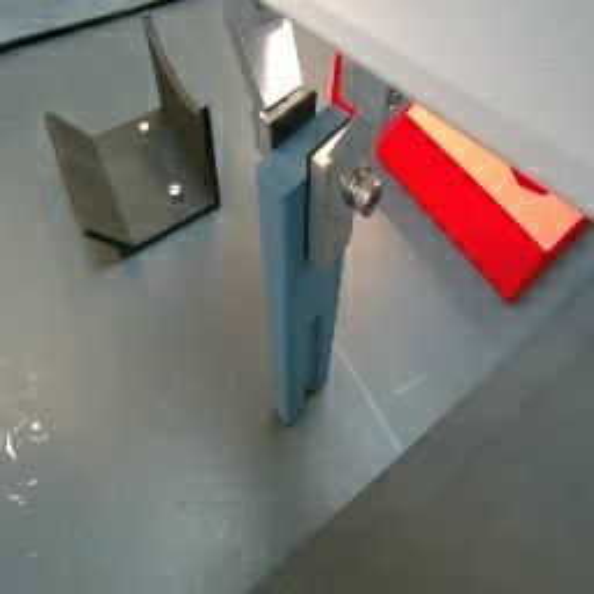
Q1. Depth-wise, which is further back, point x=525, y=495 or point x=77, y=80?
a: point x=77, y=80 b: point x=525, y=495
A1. a

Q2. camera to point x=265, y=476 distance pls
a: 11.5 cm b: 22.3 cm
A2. b

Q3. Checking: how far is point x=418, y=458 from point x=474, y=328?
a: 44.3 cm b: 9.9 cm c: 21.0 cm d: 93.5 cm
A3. b

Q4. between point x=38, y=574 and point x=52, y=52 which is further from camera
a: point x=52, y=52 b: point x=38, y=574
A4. a

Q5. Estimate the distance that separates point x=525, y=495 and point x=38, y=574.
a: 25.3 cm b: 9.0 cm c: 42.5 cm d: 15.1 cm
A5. a

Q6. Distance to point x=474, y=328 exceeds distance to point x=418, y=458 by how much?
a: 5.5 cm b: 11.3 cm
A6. a

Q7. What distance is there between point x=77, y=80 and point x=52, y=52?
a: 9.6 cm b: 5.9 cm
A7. b

